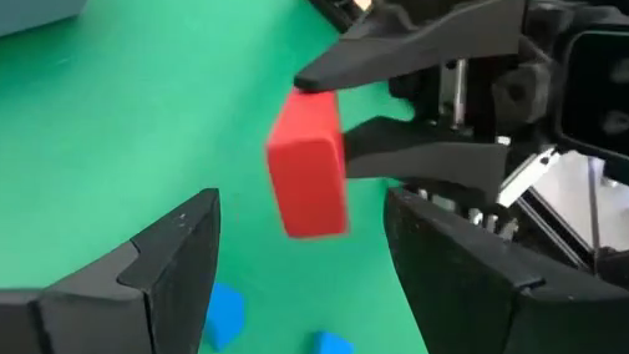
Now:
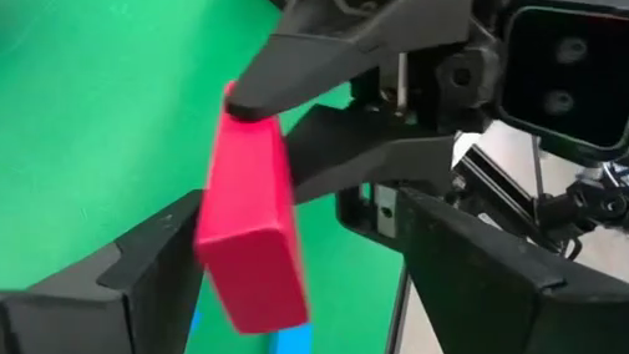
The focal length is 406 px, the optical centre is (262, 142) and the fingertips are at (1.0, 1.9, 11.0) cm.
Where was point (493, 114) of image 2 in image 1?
[551, 136]
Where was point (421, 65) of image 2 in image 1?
[481, 87]
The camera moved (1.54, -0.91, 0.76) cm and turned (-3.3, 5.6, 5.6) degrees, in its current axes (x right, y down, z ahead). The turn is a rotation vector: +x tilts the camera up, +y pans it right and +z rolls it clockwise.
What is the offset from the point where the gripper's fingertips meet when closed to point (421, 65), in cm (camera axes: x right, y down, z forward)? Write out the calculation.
In image 1: (481, 87)
Lens distortion: small
Without the rotation = (481, 87) rotated by (3.3, -5.6, -5.6) degrees = (427, 47)
Shift in y = 47 - 65 = -18 px
Pixels from centre = 47 - 142 = -95 px
Depth = (focal length * move down - pixels from centre * move ahead) / shift = (406 * (-0.91) - (-95) * 0.76) / (-18) = (-369.46 - (-72.2)) / (-18) = -297.26 / (-18) = 16.5 cm
Right of the camera = (x - centre x) * depth / focal length = (421 - 262) * 16.5 / 406 = 6.5 cm
Down from the camera = (y - centre y) * depth / focal length = (65 - 142) * 16.5 / 406 = -3.1 cm
From the fingertips = (right, down, depth) - fingertips = (6.5, -3.1, 16.5) - (1.0, 1.9, 11.0) = (5.5, -5.0, 5.5) cm
Between the fingers? no
